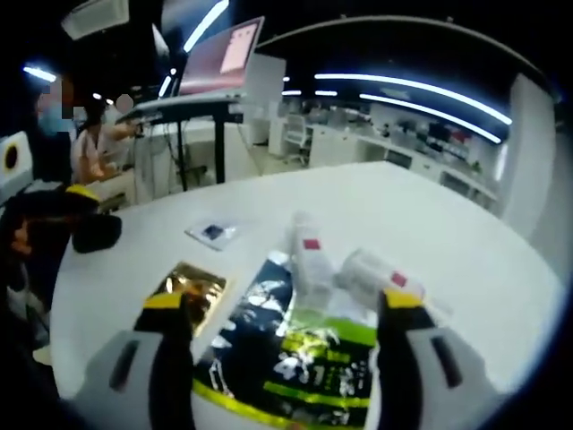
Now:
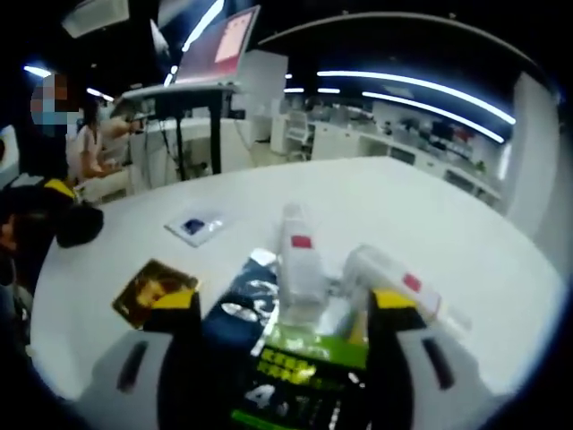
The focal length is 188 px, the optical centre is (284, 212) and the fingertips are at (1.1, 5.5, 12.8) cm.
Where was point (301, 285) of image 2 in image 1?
[314, 279]
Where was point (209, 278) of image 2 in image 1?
[234, 277]
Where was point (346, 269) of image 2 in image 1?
[344, 269]
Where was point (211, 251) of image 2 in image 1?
[233, 254]
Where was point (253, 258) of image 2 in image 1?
[270, 259]
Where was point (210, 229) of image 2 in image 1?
[228, 235]
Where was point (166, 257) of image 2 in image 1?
[193, 260]
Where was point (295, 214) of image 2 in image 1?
[304, 221]
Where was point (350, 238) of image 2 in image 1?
[350, 241]
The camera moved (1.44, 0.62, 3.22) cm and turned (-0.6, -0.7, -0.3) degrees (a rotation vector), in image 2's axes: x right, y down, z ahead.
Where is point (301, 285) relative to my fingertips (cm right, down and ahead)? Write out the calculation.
In image 1: (314, 279)
Lens distortion: small
Without the rotation = (314, 279) rotated by (0.6, 0.7, 0.3) degrees = (316, 277)
Disparity in x = 316 − 301 = 15 px
Pixels from centre = 316 − 284 = 32 px
Depth = (focal length × move right − pixels from centre × move ahead) ÷ disparity = (188 × 1.44 − 32 × 3.22) ÷ 15 = (270.72 − 103.04) ÷ 15 = 167.68 ÷ 15 = 11.2 cm
Right of the camera ≈ 1.1 cm
Down from the camera ≈ 4.6 cm
Offset = (right, down, depth) − fingertips = (1.1, 4.6, 11.2) − (1.1, 5.5, 12.8) = (0.0, -0.9, -1.6) cm
Would the fingertips close on that exact spot? yes
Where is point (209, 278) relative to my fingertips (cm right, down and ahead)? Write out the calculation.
In image 1: (234, 277)
Lens distortion: too large to triangulate
Depth ≈ 13.5 cm
Right of the camera ≈ -6.0 cm
Down from the camera ≈ 5.3 cm
Offset = (right, down, depth) − fingertips = (-6.0, 5.3, 13.5) − (1.1, 5.5, 12.8) = (-7.1, -0.2, 0.7) cm
Would the fingertips close on that exact spot? no
